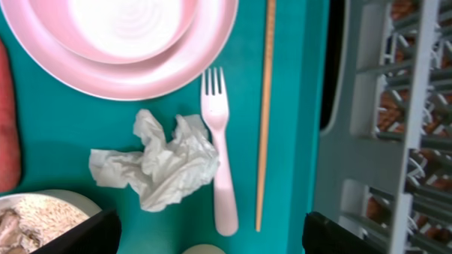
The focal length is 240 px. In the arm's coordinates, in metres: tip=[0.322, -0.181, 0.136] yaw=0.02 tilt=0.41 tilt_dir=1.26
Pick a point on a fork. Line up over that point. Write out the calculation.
Fork: pixel (214, 103)
Going straight down, the gripper lands at: (194, 170)
Offset right in the picture ≈ 0.021 m
Offset up in the picture ≈ 0.055 m
Picture right, in the arm's axes = (cos(yaw), sin(yaw)) = (cos(0.02), sin(0.02)) = (1.000, 0.020)
Picture up, in the arm's axes = (-sin(yaw), cos(yaw)) = (-0.020, 1.000)
Move = offset right * picture right + offset up * picture up = 0.021 * (1.000, 0.020) + 0.055 * (-0.020, 1.000) = (0.020, 0.055) m
Goal = tip + move = (0.322, -0.181) + (0.020, 0.055) = (0.342, -0.126) m
Distance to move = sqrt(0.020^2 + 0.055^2) = 0.059 m
Lined up before the move (within 0.02 m)? 0.059 >= 0.02, so no
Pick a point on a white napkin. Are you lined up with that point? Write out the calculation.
White napkin: pixel (166, 172)
Going straight down, the gripper lands at: (194, 170)
Offset right in the picture ≈ -0.021 m
Offset up in the picture ≈ -0.002 m
Picture right, in the arm's axes = (cos(yaw), sin(yaw)) = (cos(0.02), sin(0.02)) = (1.000, 0.020)
Picture up, in the arm's axes = (-sin(yaw), cos(yaw)) = (-0.020, 1.000)
Move = offset right * picture right + offset up * picture up = -0.021 * (1.000, 0.020) + (-0.002) * (-0.020, 1.000) = (-0.021, -0.002) m
Goal = tip + move = (0.322, -0.181) + (-0.021, -0.002) = (0.301, -0.183) m
Distance to move = sqrt((-0.021)^2 + (-0.002)^2) = 0.021 m
Lined up (within 0.02 m)? 0.021 >= 0.02, so no
